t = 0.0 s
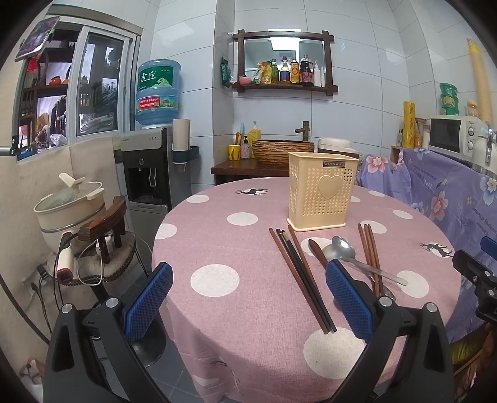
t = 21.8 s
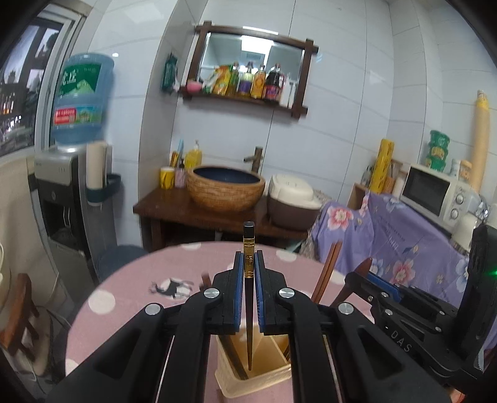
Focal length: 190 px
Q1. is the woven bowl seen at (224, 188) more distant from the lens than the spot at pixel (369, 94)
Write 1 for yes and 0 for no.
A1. 0

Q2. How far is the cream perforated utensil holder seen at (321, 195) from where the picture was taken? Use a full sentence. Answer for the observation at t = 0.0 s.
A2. The range from the camera to the cream perforated utensil holder seen at (321, 195) is 361 millimeters.

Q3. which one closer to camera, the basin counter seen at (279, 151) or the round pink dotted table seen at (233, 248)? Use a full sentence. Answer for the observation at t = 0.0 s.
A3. Checking the basin counter seen at (279, 151) against the round pink dotted table seen at (233, 248), the one with less depth is the round pink dotted table.

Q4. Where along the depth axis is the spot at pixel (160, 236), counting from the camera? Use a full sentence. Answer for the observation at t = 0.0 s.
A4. Looking through the camera, the spot at pixel (160, 236) is about 366 millimeters away.

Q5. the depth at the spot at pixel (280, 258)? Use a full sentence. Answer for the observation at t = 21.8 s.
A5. Along the camera's viewing axis, the spot at pixel (280, 258) is 603 millimeters out.

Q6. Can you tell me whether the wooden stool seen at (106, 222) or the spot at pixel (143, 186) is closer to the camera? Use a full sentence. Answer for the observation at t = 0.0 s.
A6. For the wooden stool seen at (106, 222) versus the spot at pixel (143, 186), closer to the camera is the wooden stool seen at (106, 222).

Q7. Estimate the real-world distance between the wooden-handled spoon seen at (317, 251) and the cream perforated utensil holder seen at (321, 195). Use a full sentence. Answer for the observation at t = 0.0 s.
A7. A straight line from the wooden-handled spoon seen at (317, 251) to the cream perforated utensil holder seen at (321, 195) would be 119 millimeters long.

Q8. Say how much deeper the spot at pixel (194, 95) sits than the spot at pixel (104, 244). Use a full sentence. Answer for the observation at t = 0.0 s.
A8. The camera's distance to the spot at pixel (194, 95) is greater than its distance to the spot at pixel (104, 244) by 565 millimeters.

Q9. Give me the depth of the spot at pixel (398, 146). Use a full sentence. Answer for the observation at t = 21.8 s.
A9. The distance between the lens and the spot at pixel (398, 146) is 976 millimeters.

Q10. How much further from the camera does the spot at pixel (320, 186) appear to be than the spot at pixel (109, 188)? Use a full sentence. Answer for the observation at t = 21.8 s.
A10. Measured from the camera, the spot at pixel (320, 186) sits behind the spot at pixel (109, 188) by 630 millimeters.

